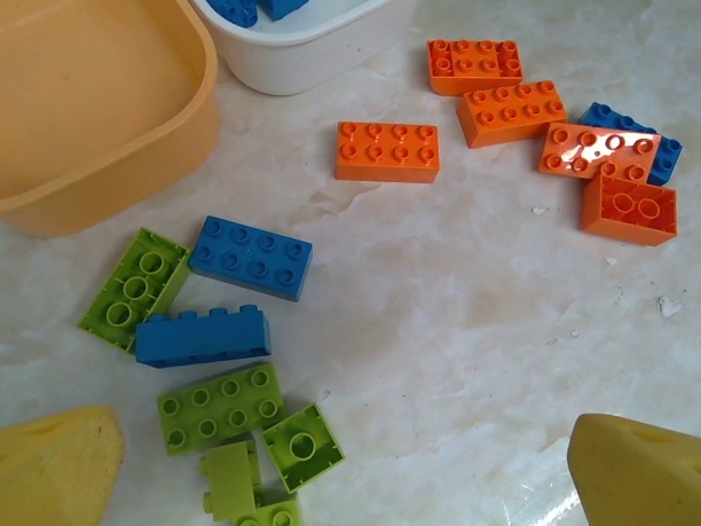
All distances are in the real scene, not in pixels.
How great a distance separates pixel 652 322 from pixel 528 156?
13.0 cm

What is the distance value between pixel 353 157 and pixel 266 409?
153 millimetres

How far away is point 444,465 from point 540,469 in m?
0.05

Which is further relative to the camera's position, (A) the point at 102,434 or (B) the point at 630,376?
(B) the point at 630,376

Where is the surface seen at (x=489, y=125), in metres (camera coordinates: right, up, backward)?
(0.089, 0.088, -0.289)

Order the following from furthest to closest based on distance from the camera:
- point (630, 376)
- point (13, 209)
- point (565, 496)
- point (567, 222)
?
point (567, 222) → point (630, 376) → point (565, 496) → point (13, 209)

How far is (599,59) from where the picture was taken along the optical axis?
1.113ft

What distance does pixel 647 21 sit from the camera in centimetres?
35.5

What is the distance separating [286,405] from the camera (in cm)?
24.6

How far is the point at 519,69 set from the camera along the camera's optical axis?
30.5 cm

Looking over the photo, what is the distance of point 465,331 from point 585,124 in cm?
16.1

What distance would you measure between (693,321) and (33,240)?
40.5cm

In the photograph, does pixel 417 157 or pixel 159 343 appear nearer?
pixel 159 343

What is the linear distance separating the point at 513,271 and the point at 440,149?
0.309 ft

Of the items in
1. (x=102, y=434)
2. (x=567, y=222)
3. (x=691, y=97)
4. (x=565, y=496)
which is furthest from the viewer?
(x=691, y=97)

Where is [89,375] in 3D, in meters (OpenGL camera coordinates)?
(-0.144, -0.062, -0.244)

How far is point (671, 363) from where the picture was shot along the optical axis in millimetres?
267

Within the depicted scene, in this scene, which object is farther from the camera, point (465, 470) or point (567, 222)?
point (567, 222)

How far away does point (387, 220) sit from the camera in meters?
0.29

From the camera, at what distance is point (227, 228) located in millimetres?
257

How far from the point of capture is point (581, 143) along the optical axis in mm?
281

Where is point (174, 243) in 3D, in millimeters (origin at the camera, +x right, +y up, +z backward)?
(-98, 11, -249)

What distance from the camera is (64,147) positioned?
0.938 feet
